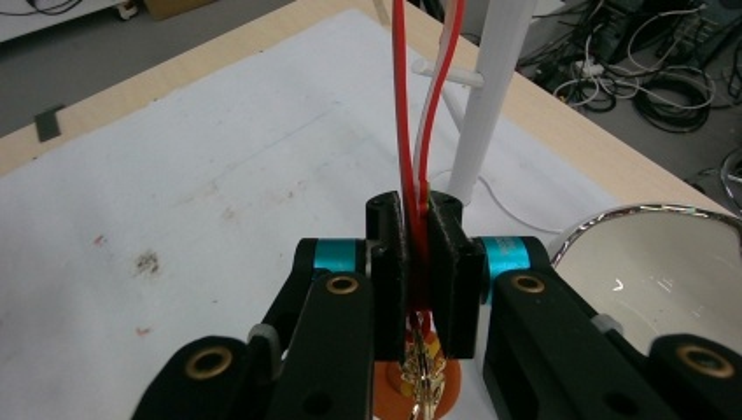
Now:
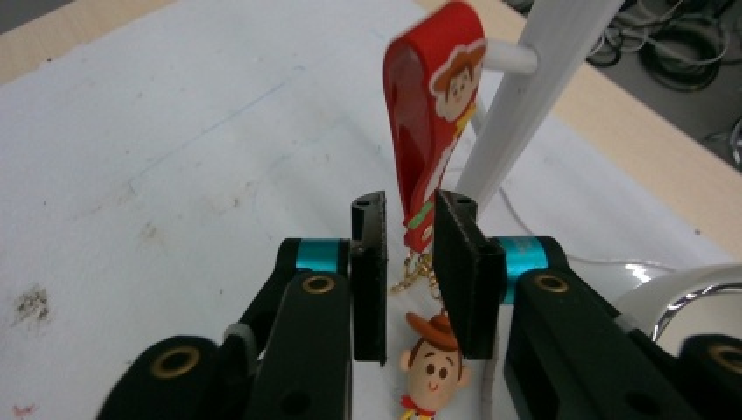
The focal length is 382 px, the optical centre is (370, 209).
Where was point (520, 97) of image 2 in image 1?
[479, 103]
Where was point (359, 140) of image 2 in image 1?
[381, 152]
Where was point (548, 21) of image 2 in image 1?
[487, 59]
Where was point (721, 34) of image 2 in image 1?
[708, 82]
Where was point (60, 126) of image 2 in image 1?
[163, 144]
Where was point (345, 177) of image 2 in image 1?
[371, 177]
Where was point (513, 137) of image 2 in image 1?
[480, 130]
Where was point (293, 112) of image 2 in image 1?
[332, 133]
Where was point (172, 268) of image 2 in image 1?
[245, 239]
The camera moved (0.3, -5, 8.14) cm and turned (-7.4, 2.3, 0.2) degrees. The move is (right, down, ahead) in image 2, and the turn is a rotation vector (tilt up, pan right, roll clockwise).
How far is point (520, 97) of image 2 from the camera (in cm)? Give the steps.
In image 1: (479, 103)
Lens distortion: small
With the camera's turn undone = (479, 103) rotated by (7.4, -2.3, -0.2) degrees = (467, 49)
Shift in x = 467 - 520 = -53 px
Pixels from centre = 467 - 370 = 97 px
Depth = (focal length * move right - pixels from centre * move ahead) / shift = (382 * 0.3 - 97 * 8.14) / (-53) = (114.6 - 789.58) / (-53) = -674.98 / (-53) = 12.7 cm
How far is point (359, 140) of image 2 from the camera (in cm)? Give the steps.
In image 1: (381, 152)
Lens distortion: small
With the camera's turn undone = (381, 152) rotated by (7.4, -2.3, -0.2) degrees = (365, 100)
Shift in y = 100 - 140 = -40 px
Pixels from centre = 100 - 209 = -109 px
Depth = (focal length * move down - pixels from centre * move ahead) / shift = (382 * (-5) - (-109) * 8.14) / (-40) = (-1910 - (-887.26)) / (-40) = -1022.74 / (-40) = 25.6 cm
